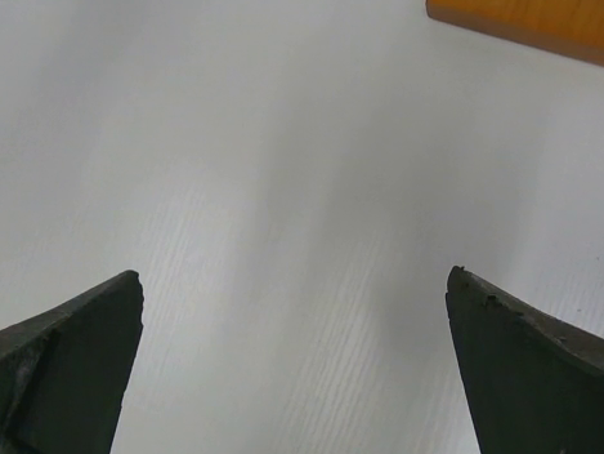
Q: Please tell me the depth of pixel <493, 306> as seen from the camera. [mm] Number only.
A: 115
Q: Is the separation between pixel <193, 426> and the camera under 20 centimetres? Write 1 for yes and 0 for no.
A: 0
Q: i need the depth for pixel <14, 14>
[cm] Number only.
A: 41.0
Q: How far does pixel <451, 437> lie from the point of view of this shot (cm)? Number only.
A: 26.8
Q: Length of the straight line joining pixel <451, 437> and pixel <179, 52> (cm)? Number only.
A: 29.9
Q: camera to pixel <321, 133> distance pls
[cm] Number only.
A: 31.0
